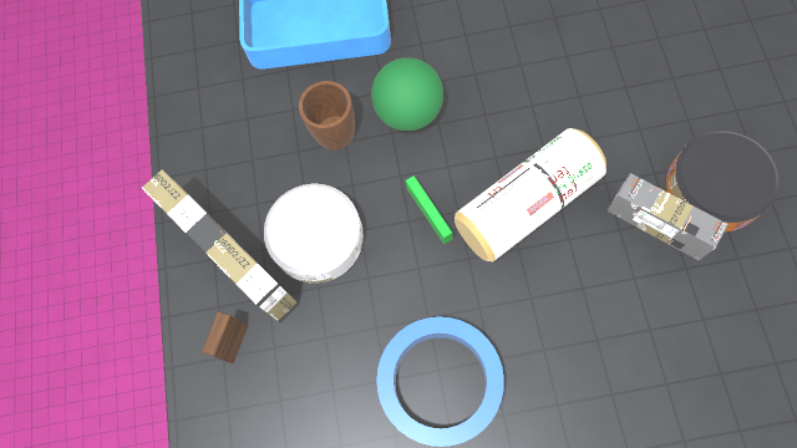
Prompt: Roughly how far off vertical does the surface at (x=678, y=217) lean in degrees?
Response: 89

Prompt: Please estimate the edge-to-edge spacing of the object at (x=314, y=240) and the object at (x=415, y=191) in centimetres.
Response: 5.2

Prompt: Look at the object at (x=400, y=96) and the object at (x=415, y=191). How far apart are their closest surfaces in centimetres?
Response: 4.3

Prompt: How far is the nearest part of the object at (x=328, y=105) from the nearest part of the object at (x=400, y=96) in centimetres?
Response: 1.9

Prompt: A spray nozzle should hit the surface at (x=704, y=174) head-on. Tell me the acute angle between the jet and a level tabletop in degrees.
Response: 90

